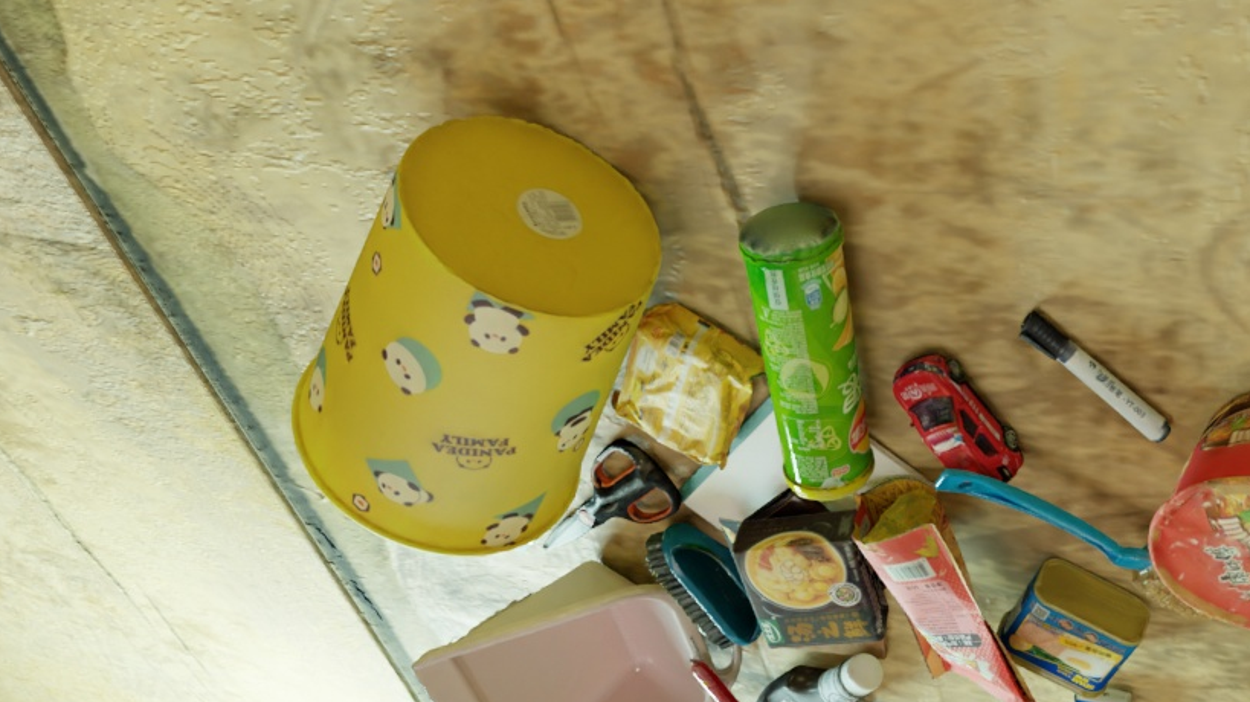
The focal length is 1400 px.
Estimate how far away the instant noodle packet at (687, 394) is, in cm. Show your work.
Opposite edges: (628, 355), (750, 411)
Real size parallel to the image plane ≈ 10.5 cm
Apparent size = √((750 − 628)² + (411 − 355)²) = 134 px
Distance = focal length × real size / apparent size = 1400 × 10.5 / 134 = 109.7 cm
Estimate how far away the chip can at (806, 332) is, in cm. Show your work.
Opposite edges: (784, 202), (842, 496)
Real size parallel to the image plane ≈ 21.4 cm
Apparent size = √((842 − 784)² + (496 − 202)²) = 300 px
Distance = focal length × real size / apparent size = 1400 × 21.4 / 300 = 99.9 cm
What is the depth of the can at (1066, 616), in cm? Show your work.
Opposite edges: (1021, 599), (1131, 654)
Real size parallel to the image plane ≈ 10.0 cm
Apparent size = √((1131 − 1021)² + (654 − 599)²) = 123 px
Distance = focal length × real size / apparent size = 1400 × 10.0 / 123 = 113.8 cm
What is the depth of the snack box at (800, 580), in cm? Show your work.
Opposite edges: (785, 493), (785, 648)
Real size parallel to the image plane ≈ 13.0 cm
Apparent size = 648 − 493 = 155 px
Distance = focal length × real size / apparent size = 1400 × 13.0 / 155 = 117.4 cm
